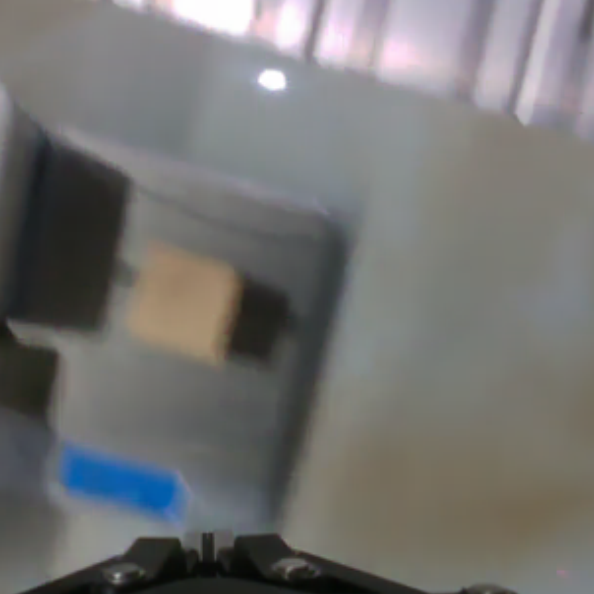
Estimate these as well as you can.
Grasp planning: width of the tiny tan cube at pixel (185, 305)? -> 3.5 cm.
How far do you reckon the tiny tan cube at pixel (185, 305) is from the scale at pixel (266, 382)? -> 5.4 cm.
